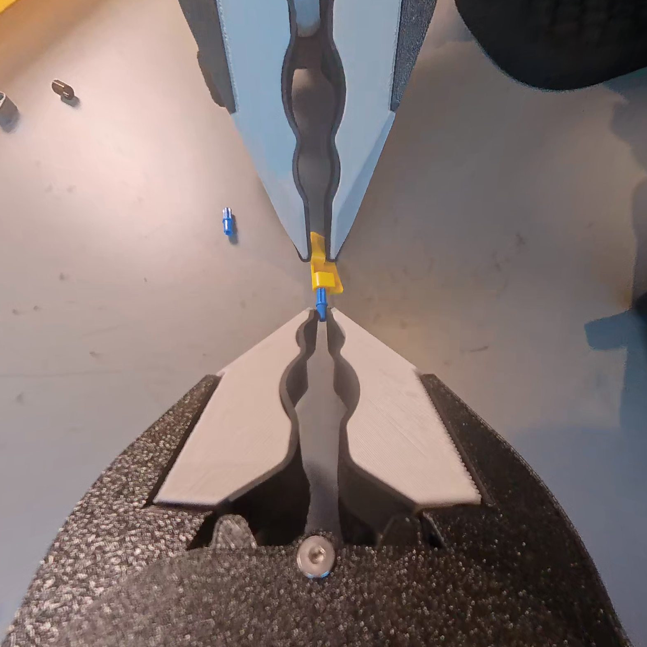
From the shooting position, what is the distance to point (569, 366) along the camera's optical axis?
0.168 metres

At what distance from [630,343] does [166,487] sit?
221 millimetres

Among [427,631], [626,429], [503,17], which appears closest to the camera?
[427,631]

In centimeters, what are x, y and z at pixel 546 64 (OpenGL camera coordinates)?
(13.7, 15.8, -21.5)

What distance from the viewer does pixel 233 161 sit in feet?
0.666

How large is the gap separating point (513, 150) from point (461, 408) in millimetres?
195

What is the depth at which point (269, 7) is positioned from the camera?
0.122 metres

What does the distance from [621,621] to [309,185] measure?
25.7 cm

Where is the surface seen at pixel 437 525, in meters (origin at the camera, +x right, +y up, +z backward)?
(0.021, -0.037, -0.058)

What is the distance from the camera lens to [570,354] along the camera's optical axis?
170 mm

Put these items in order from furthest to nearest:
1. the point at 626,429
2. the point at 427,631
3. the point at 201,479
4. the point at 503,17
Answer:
the point at 503,17, the point at 626,429, the point at 201,479, the point at 427,631

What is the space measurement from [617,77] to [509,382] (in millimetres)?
223

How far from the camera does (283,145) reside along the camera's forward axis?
0.455 ft

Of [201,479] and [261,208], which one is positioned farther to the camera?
[261,208]

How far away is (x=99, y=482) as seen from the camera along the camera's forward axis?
6.8cm

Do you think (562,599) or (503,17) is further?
(503,17)

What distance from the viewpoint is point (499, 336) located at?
0.566ft

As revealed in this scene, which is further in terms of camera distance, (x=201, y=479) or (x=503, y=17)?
(x=503, y=17)

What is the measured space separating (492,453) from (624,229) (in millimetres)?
200

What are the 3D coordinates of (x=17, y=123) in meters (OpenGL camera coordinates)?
(-0.181, 0.117, -0.207)

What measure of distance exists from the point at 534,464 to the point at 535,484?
0.111 meters

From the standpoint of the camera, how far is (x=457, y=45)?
235mm

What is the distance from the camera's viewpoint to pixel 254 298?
177mm
